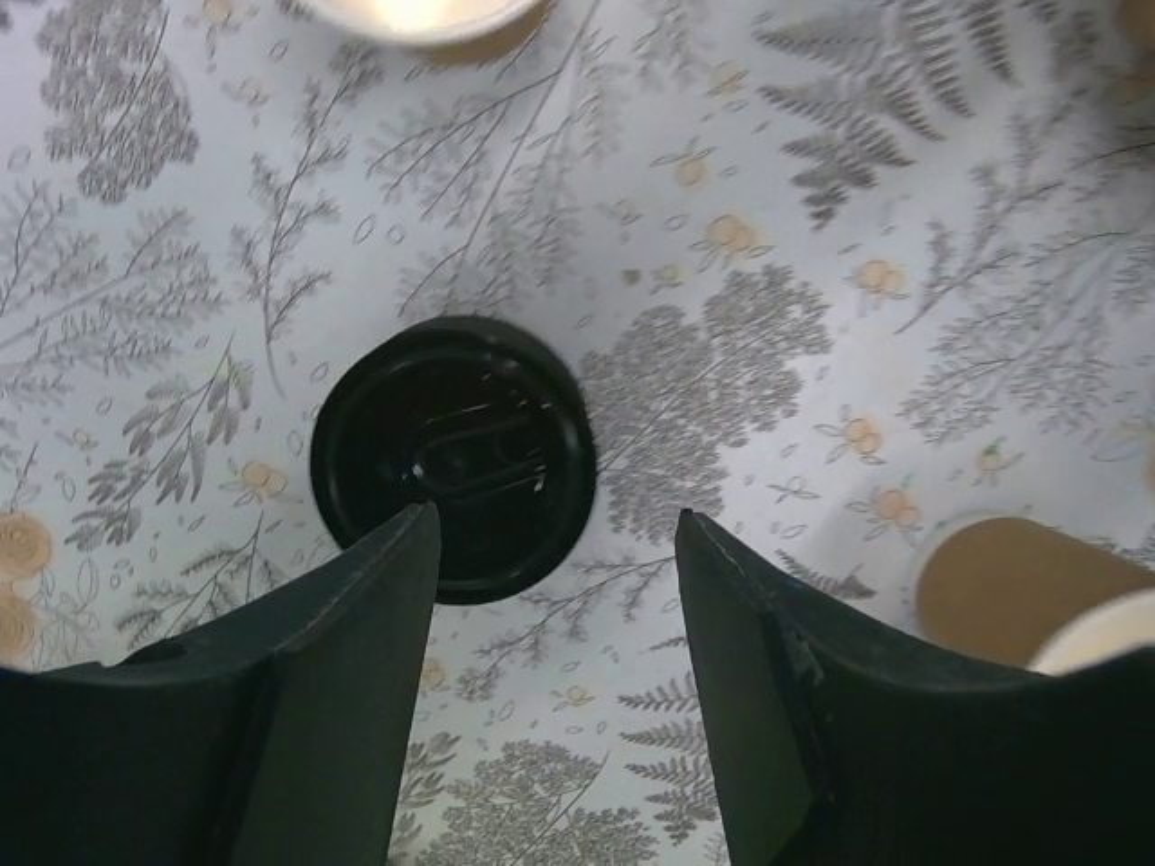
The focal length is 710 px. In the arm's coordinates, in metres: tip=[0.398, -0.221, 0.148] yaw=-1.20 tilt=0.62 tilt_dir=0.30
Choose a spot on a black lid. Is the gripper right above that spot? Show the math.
Black lid: at (459, 415)
Spot straight below the gripper: (548, 436)
Gap right in the image: about -0.029 m
Gap up in the image: about 0.004 m
Image right, in the arm's axes = (cos(yaw), sin(yaw)) = (cos(-1.20), sin(-1.20)) = (0.362, -0.932)
Image up, in the arm's axes = (-sin(yaw), cos(yaw)) = (0.932, 0.362)
Move = gap right * image right + gap up * image up = -0.029 * (0.362, -0.932) + 0.004 * (0.932, 0.362) = (-0.007, 0.028) m
Goal = tip + move = (0.398, -0.221) + (-0.007, 0.028) = (0.391, -0.193) m
Length of the move = sqrt((-0.007)^2 + 0.028^2) = 0.029 m
Lined up (within 0.02 m)? 0.029 >= 0.02, so no
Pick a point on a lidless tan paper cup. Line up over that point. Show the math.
Lidless tan paper cup: at (475, 40)
Spot straight below the gripper: (548, 436)
Gap right in the image: about -0.023 m
Gap up in the image: about 0.126 m
Image right, in the arm's axes = (cos(yaw), sin(yaw)) = (cos(-1.20), sin(-1.20)) = (0.362, -0.932)
Image up, in the arm's axes = (-sin(yaw), cos(yaw)) = (0.932, 0.362)
Move = gap right * image right + gap up * image up = -0.023 * (0.362, -0.932) + 0.126 * (0.932, 0.362) = (0.109, 0.067) m
Goal = tip + move = (0.398, -0.221) + (0.109, 0.067) = (0.507, -0.154) m
Length of the move = sqrt(0.109^2 + 0.067^2) = 0.128 m
Already lined up (within 0.02 m)? 0.128 >= 0.02, so no
